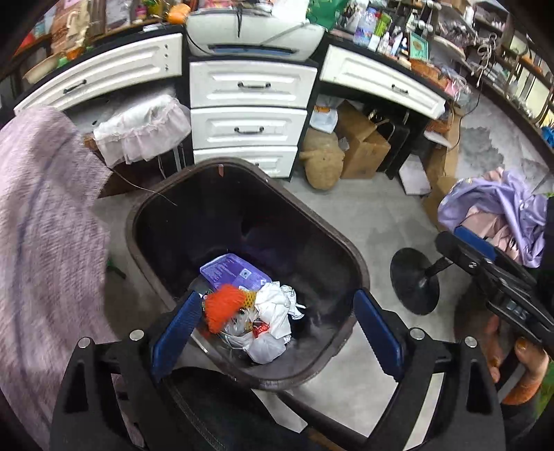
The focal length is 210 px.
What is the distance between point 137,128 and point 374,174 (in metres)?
1.347

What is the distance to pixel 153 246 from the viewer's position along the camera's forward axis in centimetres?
28.2

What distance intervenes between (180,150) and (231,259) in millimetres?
588

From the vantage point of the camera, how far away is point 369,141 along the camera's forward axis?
98.2 centimetres

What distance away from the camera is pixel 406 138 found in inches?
40.34

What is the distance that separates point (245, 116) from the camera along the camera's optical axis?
0.680 metres

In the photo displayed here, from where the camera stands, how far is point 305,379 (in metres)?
0.166

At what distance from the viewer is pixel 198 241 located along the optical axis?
407 millimetres

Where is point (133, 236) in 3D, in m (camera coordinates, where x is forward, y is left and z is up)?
(0.214, 0.173, -0.004)

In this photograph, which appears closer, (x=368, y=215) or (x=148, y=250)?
(x=148, y=250)

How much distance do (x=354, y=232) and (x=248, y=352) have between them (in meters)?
0.792

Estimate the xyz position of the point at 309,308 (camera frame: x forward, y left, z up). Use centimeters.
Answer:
(37.9, -6.0, -14.2)

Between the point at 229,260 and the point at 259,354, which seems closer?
the point at 259,354

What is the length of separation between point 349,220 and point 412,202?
625 millimetres

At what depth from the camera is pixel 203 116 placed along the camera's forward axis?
2.071 ft

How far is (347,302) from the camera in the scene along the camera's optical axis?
10.29 inches

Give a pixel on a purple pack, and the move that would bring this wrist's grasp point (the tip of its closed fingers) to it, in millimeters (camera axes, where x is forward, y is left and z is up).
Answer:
(232, 272), offset (332, 101, -53)

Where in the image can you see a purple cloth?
(45, 222)

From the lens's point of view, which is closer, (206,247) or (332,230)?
(332,230)

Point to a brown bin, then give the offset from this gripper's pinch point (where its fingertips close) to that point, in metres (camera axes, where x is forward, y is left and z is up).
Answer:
(350,250), offset (0.128, -0.092, 0.013)
